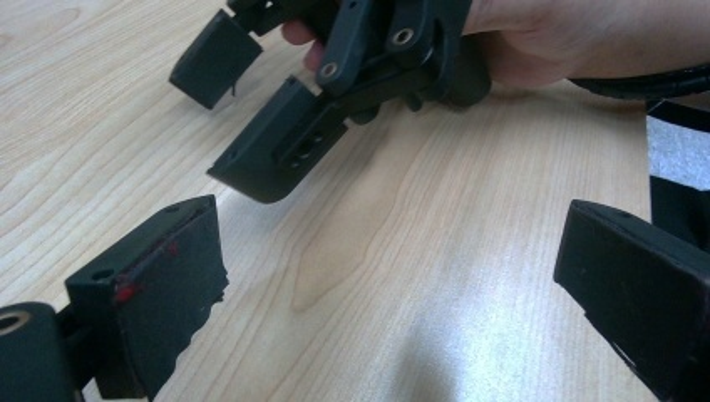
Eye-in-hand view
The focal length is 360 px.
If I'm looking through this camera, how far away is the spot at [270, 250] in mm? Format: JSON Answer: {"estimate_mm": 142}
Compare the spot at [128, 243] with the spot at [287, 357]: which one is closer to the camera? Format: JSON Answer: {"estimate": "spot at [128, 243]"}
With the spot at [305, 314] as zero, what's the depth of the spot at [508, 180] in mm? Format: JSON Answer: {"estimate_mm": 52}
